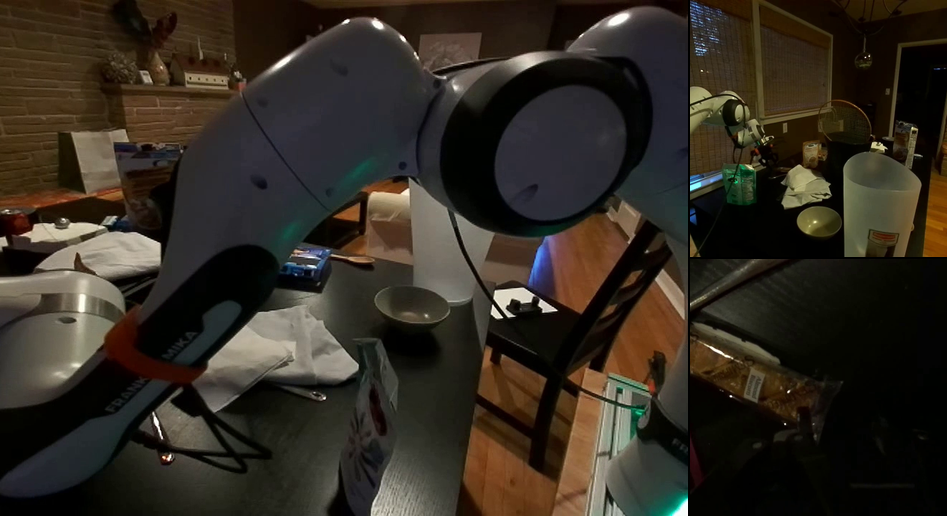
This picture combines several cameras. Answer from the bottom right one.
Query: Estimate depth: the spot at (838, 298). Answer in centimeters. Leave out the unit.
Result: 15.9
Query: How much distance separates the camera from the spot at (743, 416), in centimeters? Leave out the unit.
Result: 21.0
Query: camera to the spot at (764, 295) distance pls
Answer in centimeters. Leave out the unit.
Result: 17.3
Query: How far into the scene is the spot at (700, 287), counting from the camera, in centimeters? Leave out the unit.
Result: 18.7
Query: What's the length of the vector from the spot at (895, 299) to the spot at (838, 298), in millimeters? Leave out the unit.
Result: 31
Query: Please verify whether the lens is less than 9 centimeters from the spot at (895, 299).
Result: no
